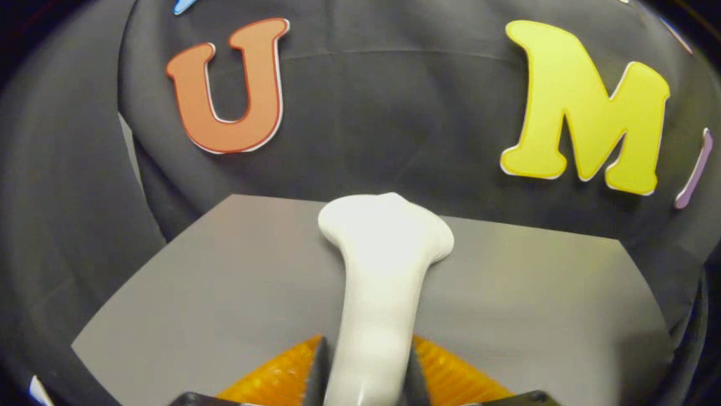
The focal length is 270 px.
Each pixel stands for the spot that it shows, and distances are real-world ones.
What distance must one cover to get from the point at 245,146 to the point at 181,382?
0.476 meters

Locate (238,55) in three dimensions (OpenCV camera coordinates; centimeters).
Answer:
(-22.9, -32.7, 39.0)

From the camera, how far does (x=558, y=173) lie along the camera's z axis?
1.167 ft

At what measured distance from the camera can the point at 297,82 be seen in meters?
0.409

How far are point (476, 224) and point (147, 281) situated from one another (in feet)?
0.964

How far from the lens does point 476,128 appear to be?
37.7cm

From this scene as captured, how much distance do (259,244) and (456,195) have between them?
34.3cm

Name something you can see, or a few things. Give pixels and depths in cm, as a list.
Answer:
- flat grey tabletop (203,305): 14.4 cm

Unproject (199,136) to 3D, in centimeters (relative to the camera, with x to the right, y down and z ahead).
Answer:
(-33.8, -17.2, 47.9)

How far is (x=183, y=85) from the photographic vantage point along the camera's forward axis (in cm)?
41.9

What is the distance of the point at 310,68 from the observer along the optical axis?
1.292 ft

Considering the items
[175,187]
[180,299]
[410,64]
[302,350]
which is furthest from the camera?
[175,187]

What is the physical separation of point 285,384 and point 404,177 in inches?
16.19

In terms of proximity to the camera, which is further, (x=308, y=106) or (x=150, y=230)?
(x=150, y=230)

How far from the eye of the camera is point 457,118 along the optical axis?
380mm

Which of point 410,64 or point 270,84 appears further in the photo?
point 270,84

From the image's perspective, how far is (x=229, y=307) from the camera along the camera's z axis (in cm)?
14.4

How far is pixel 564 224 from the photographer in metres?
0.400
